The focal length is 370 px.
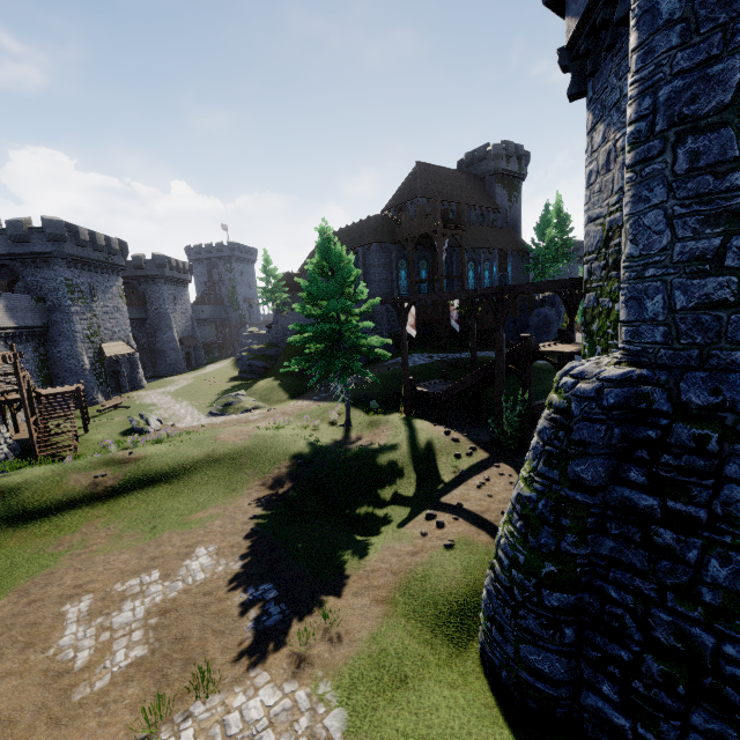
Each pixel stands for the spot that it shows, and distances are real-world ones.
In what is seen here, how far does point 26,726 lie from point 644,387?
37.6 ft

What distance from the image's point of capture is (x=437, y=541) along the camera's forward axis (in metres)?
10.1

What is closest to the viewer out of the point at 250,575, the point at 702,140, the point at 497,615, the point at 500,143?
the point at 702,140

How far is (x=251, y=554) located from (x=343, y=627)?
4.41 metres

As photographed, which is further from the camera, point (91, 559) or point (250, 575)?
point (91, 559)

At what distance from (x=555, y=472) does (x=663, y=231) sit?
3614mm

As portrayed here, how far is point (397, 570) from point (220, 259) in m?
82.4

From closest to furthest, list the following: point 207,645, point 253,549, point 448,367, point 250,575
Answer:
point 207,645 < point 250,575 < point 253,549 < point 448,367

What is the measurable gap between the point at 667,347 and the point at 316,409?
2214 centimetres

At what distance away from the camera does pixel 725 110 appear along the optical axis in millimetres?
4250

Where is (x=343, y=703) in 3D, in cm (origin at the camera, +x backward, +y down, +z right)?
(-606, 547, -43)

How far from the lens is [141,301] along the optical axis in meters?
51.9

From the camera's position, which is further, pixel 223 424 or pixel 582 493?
pixel 223 424

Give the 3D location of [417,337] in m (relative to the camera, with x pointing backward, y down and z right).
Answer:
(-39.59, -3.53, 5.13)

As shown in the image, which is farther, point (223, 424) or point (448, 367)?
point (448, 367)

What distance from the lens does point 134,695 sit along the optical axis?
6828 mm

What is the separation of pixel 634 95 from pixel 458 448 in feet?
42.7

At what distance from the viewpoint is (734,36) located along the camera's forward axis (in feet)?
13.5

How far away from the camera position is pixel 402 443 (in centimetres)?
1672

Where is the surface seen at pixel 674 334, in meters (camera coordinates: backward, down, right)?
(-4.93, -0.47, 4.06)

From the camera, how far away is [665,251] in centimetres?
489

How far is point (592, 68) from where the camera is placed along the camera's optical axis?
390 inches

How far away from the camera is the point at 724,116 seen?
427 cm
